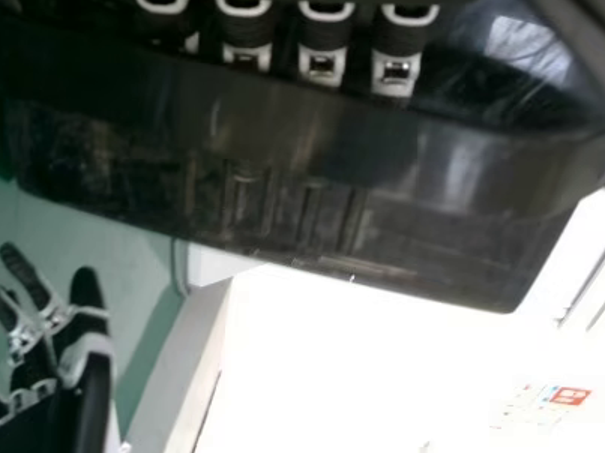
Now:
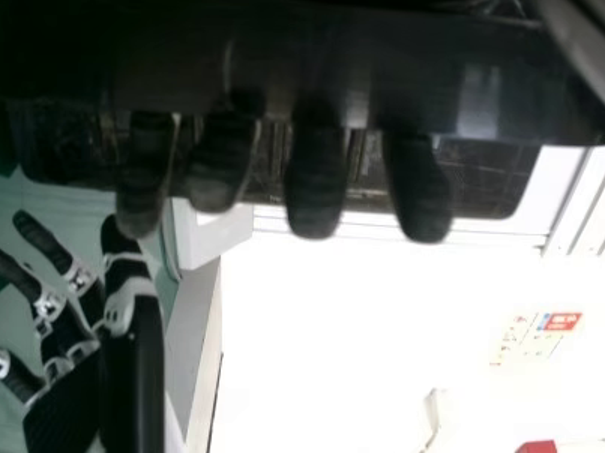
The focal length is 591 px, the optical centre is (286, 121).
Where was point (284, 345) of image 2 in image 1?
[287, 375]
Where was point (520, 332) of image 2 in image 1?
[525, 400]
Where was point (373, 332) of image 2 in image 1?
[377, 376]
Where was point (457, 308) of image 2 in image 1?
[465, 366]
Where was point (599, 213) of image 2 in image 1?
out of view
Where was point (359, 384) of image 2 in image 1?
[355, 425]
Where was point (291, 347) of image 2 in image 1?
[294, 378]
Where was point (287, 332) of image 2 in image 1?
[291, 362]
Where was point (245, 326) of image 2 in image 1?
[251, 350]
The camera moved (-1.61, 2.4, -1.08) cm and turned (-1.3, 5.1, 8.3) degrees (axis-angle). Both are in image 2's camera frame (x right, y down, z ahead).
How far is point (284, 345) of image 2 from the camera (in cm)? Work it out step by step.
In image 1: (287, 375)
Lens distortion: too large to triangulate
Depth ≈ 84.5 cm
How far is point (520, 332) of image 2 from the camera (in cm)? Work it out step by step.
In image 1: (525, 400)
Lens distortion: too large to triangulate
Depth ≈ 81.8 cm
